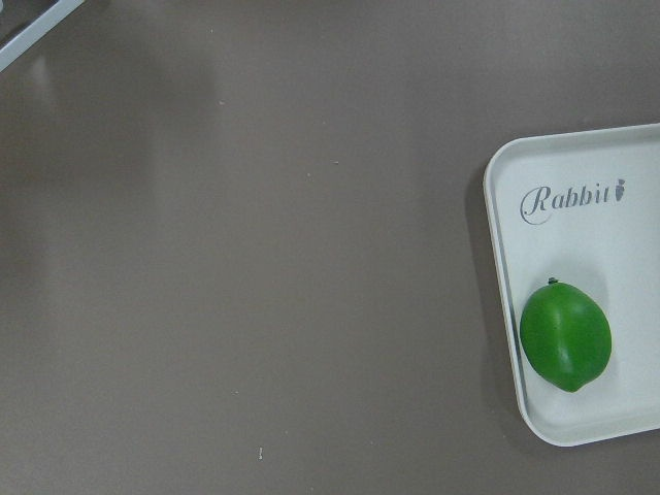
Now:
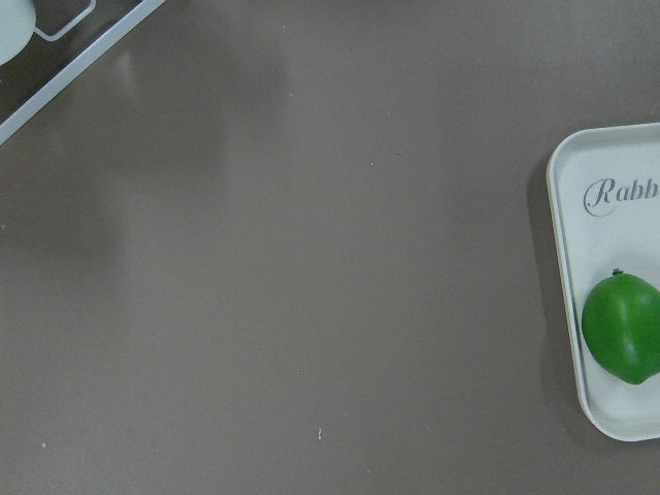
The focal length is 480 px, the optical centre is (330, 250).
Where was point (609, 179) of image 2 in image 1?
[545, 187]
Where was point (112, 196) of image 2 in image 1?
[29, 213]
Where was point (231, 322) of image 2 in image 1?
[162, 344]
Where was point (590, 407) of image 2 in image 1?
[529, 415]
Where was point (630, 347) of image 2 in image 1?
[565, 355]
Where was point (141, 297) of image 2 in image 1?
[64, 321]
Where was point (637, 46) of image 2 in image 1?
[571, 54]
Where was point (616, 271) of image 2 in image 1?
[551, 280]
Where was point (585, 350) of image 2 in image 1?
[523, 358]
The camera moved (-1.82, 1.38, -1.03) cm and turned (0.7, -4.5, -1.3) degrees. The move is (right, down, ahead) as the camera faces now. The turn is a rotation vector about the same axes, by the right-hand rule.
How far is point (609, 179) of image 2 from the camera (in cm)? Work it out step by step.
In image 1: (545, 187)
Lens distortion: small
Without the rotation = (545, 187) rotated by (-0.7, 4.5, 1.3) degrees = (593, 196)
Parallax in y = 196 - 179 = 17 px
Pixels from centre = 196 - 250 = -54 px
Depth = (focal length × move down - pixels from centre × move ahead) / parallax = (480 × 1.38 - (-54) × (-1.03)) / 17 = (662.4 - 55.62) / 17 = 606.78 / 17 = 35.7 cm
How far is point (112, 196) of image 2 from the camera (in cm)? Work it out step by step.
In image 1: (29, 213)
Lens distortion: small
Without the rotation = (29, 213) rotated by (-0.7, 4.5, 1.3) degrees = (80, 214)
Parallax in x = 80 - 112 = -32 px
Pixels from centre = 80 - 330 = -250 px
Depth = (focal length × move right - pixels from centre × move ahead) / parallax = (480 × (-1.82) - (-250) × (-1.03)) / (-32) = (-873.6 - 257.5) / (-32) = -1131.1 / (-32) = 35.3 cm
